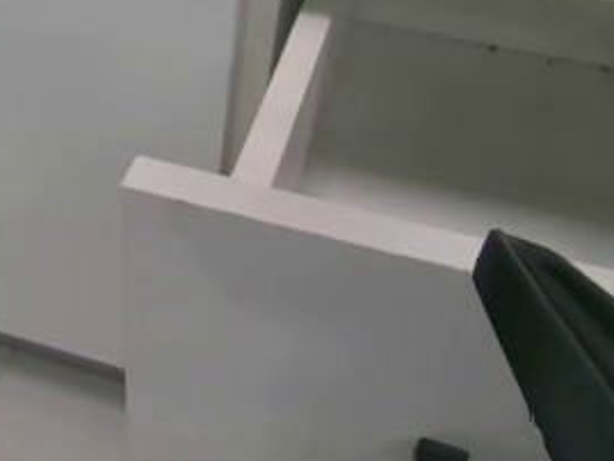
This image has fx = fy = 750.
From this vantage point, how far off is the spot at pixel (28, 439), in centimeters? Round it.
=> 66 centimeters
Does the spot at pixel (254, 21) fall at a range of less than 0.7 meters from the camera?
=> yes
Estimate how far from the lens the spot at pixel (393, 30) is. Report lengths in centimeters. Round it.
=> 64 centimeters
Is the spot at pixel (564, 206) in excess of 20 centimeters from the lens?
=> yes
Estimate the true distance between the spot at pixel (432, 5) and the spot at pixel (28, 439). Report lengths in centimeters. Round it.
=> 51 centimeters
